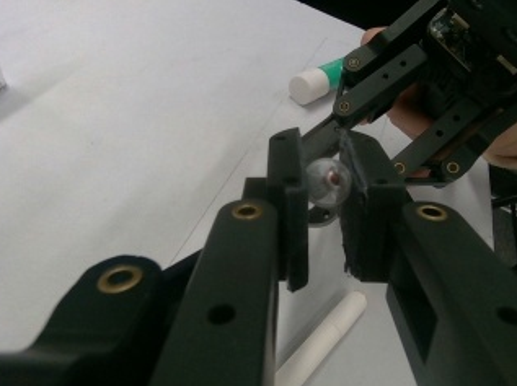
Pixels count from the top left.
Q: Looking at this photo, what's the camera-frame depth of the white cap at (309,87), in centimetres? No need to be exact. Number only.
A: 30
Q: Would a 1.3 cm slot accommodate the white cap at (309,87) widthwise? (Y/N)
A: N
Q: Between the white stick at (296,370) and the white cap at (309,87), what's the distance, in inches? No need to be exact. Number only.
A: 8
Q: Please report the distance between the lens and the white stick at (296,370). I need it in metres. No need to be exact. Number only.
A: 0.17
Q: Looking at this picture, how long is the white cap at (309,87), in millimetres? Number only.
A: 35
